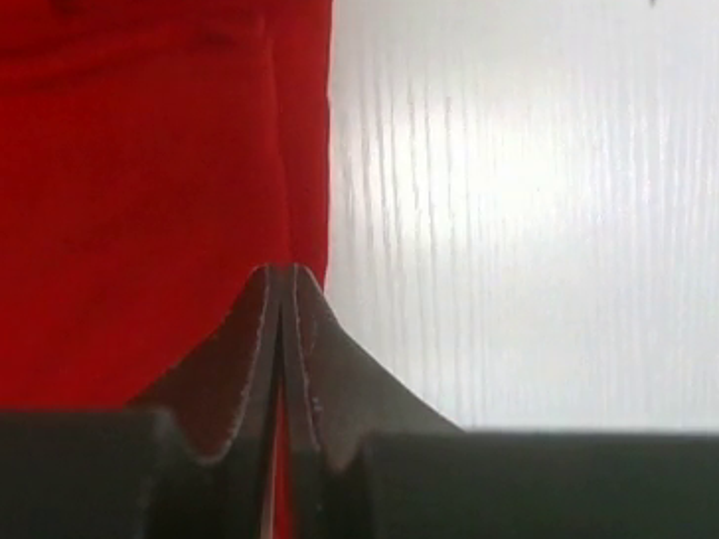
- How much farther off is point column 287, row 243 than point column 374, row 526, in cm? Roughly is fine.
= 20
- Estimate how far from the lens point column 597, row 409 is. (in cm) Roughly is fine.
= 27
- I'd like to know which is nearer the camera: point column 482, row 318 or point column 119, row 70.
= point column 119, row 70
